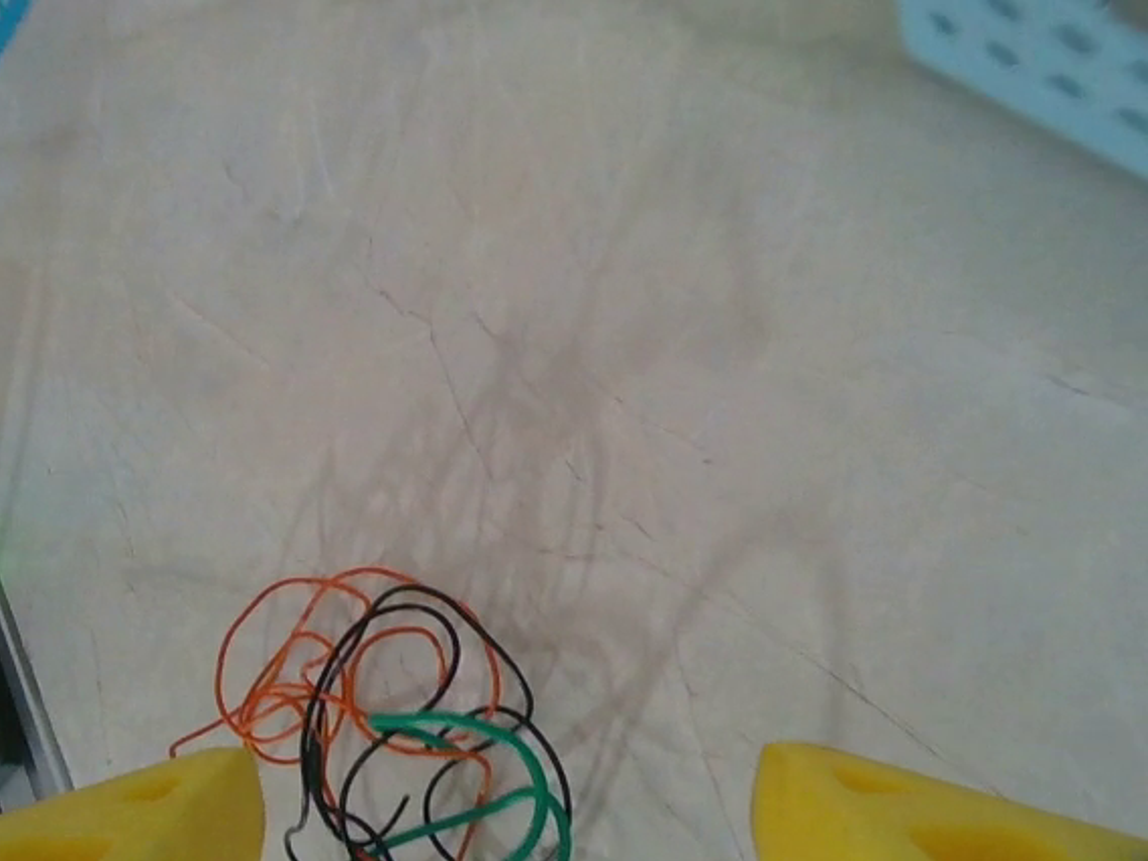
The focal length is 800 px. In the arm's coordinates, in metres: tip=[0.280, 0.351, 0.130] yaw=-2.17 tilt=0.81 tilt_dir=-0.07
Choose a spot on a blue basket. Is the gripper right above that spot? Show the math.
Blue basket: at (1064, 61)
Spot straight below the gripper: (730, 722)
Gap right in the image: about 0.080 m
Gap up in the image: about 0.122 m
Image right, in the arm's axes = (cos(yaw), sin(yaw)) = (cos(-2.17), sin(-2.17)) = (-0.564, -0.826)
Image up, in the arm's axes = (-sin(yaw), cos(yaw)) = (0.826, -0.564)
Move = gap right * image right + gap up * image up = 0.080 * (-0.564, -0.826) + 0.122 * (0.826, -0.564) = (0.056, -0.135) m
Target = tip + move = (0.280, 0.351) + (0.056, -0.135) = (0.336, 0.216) m
Length of the move = sqrt(0.056^2 + (-0.135)^2) = 0.146 m
Lined up (within 0.02 m)? 0.146 >= 0.02, so no
